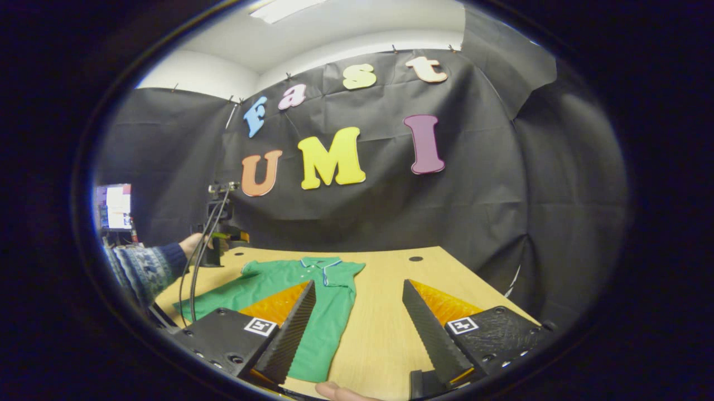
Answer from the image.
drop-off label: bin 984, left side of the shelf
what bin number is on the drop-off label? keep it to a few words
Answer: bin 984
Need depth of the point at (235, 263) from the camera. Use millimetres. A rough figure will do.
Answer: 619 mm.
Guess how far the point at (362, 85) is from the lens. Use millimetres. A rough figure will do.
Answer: 802 mm.
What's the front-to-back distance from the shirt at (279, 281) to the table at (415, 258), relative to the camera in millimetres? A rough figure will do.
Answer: 155 mm.
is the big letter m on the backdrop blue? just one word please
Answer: yellow
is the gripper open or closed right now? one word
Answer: open
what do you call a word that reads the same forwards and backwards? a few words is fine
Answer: a palindrome
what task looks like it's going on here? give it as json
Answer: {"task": "folding or arranging a shirt on a table"}
